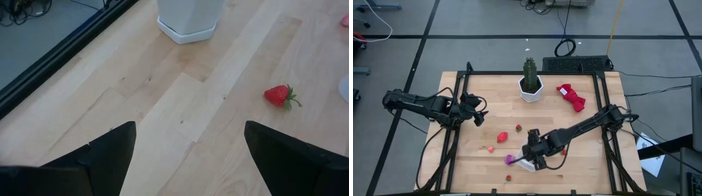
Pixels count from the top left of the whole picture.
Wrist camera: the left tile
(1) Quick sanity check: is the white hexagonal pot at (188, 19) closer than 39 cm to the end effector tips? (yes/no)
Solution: yes
